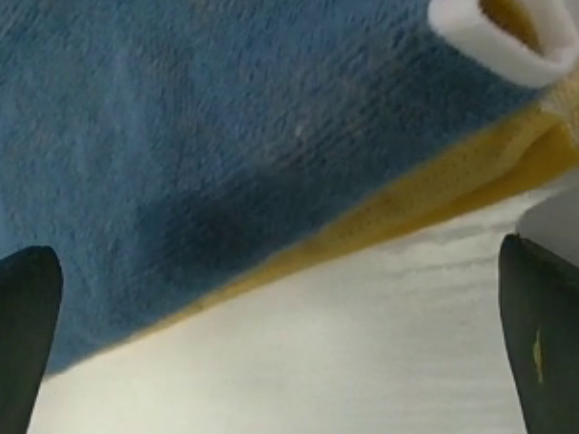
- How much farther from the camera is point (62, 198) than point (504, 158)? Reply in plain English.
- My estimate is 0.051m.
- What is the depth value of point (541, 177)? Reply in plain English.
- The camera is 0.138m from point (541, 177).
- Tell me which of point (233, 116) and point (60, 68) sits nearer to the lens. Reply in plain English.
- Point (233, 116), I think.
- How far is point (197, 0) from me, looking through this camera? Reply in plain English.
- Its depth is about 0.141m.
- How far does point (189, 390) lie from the point of view of this shot? Reply in plain English.
- The camera is 0.231m from point (189, 390).
- Please estimate how far point (60, 68) lies from point (541, 177). Reply in plain English.
- 0.105m
